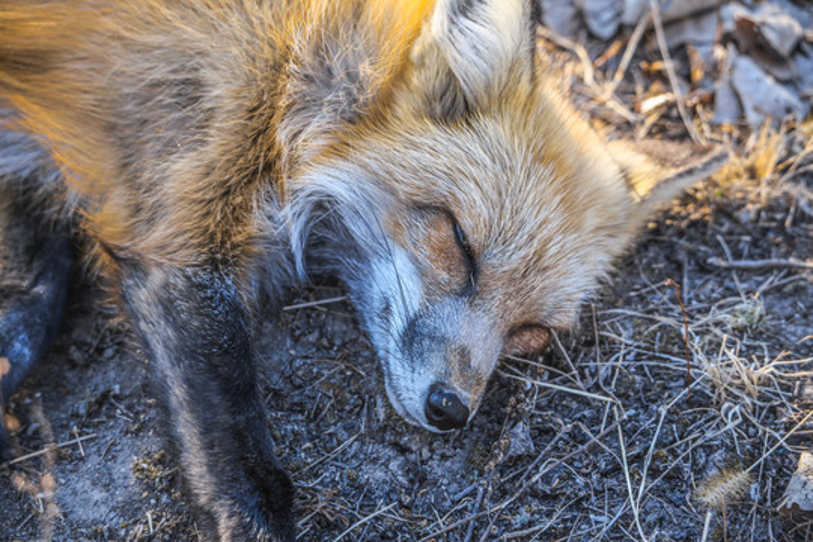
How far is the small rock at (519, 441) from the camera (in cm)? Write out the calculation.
Opposite edges: (521, 420), (521, 455)
Real size ≈ 14.0 cm
Size in pixels = 455 − 420 = 35 px
Focal length ≈ 650 px
Depth = focal length × real size / size in pixels = 650 × 14.0 / 35 = 260.0 cm
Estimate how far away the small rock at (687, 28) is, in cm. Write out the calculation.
Opposite edges: (665, 39), (718, 26)
Real size ≈ 36.5 cm
Size in pixels = √((718 − 665)² + (39 − 26)²) = 55 px
Depth = focal length × real size / size in pixels = 650 × 36.5 / 55 = 431.4 cm
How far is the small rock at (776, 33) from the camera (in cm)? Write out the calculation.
Opposite edges: (757, 9), (796, 45)
Real size ≈ 33.7 cm
Size in pixels = √((796 − 757)² + (45 − 9)²) = 53 px
Depth = focal length × real size / size in pixels = 650 × 33.7 / 53 = 413.3 cm
